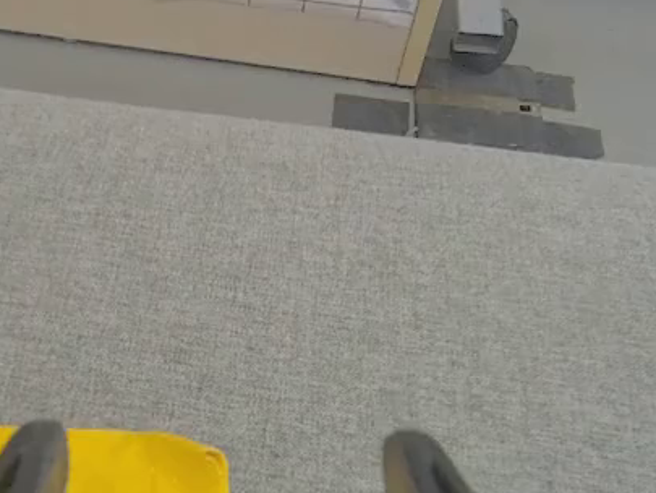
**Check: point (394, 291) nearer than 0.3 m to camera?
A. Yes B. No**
A.

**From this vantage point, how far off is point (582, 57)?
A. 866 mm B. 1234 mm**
A.

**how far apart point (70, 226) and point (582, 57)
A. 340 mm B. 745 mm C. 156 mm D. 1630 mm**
B.

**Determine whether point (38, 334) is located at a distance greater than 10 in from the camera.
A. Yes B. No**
B.

